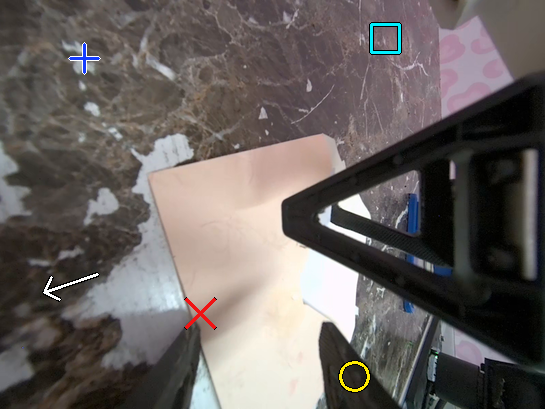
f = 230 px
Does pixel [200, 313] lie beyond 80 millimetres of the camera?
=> Yep.
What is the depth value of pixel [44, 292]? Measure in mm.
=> 62 millimetres.
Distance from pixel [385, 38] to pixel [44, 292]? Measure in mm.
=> 342 millimetres.
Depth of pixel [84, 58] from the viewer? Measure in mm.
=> 69 millimetres.
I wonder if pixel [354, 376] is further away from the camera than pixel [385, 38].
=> Nope.
